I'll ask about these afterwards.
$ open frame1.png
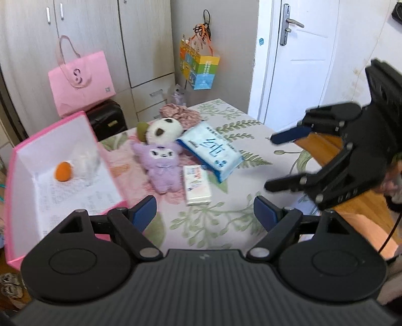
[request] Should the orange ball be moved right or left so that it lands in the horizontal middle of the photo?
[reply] right
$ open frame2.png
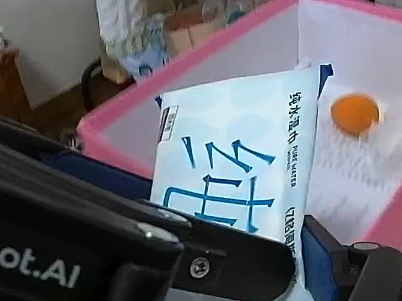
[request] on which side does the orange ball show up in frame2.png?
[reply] right
